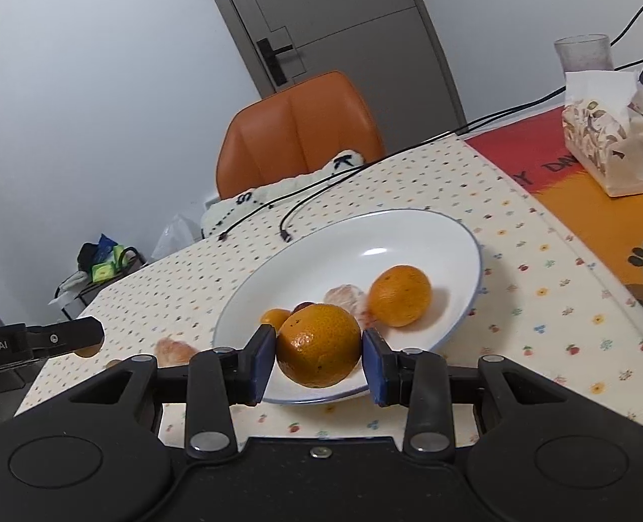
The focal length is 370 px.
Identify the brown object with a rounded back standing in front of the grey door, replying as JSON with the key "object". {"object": "chair"}
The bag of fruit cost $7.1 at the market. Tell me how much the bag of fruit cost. The bag of fruit cost $7.1.
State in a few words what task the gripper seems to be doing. Picking up an orange
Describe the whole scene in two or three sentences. A black gripper with blue fingertips is closing around an orange fruit at a white dish on a table with a small-patterned cloth. More fruit sits in the dish, and black cables run across the table towards a tissue box and a clear glass. Behind the table are a brown chair, a grey door and a pale wall.
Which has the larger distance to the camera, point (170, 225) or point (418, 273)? point (170, 225)
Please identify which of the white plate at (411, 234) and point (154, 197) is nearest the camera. white plate at (411, 234)
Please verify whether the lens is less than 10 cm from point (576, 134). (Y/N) N
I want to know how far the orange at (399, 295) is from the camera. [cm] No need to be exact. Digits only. 23
